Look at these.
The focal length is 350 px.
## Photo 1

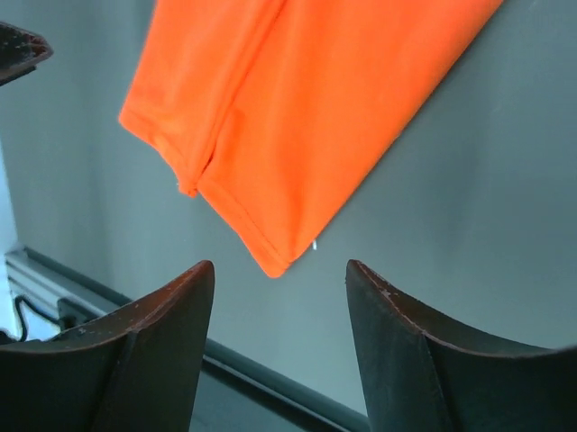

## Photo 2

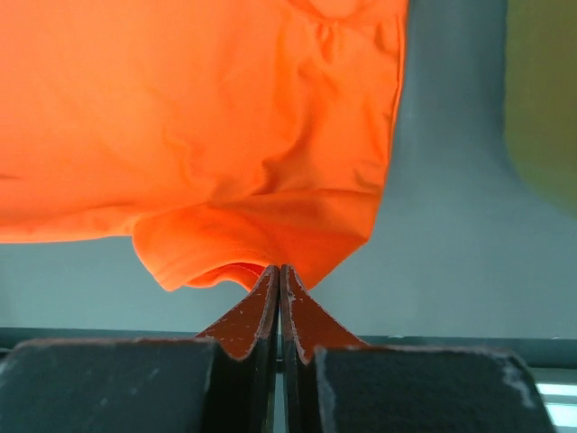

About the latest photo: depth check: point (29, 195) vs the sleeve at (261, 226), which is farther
point (29, 195)
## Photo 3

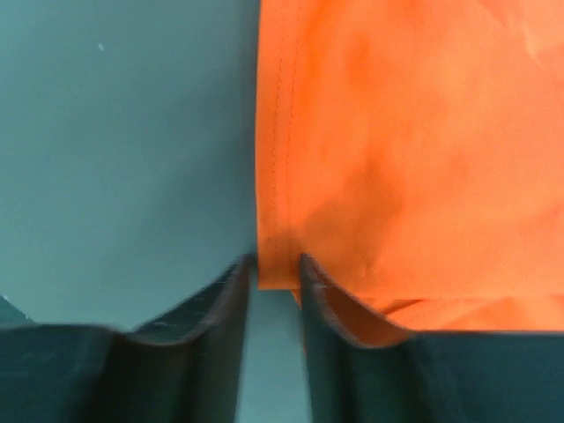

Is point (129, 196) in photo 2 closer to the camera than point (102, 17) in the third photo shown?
No
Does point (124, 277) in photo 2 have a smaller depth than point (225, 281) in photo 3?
No
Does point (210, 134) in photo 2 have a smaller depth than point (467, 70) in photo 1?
No
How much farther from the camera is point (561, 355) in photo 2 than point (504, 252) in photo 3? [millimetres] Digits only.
140
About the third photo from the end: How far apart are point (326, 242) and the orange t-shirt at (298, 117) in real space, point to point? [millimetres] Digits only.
83
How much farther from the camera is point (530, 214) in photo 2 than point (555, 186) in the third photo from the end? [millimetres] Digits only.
99
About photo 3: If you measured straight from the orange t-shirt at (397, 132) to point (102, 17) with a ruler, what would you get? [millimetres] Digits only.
119
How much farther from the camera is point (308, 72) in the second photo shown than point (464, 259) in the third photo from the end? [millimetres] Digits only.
61
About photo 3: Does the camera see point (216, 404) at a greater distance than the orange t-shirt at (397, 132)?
No
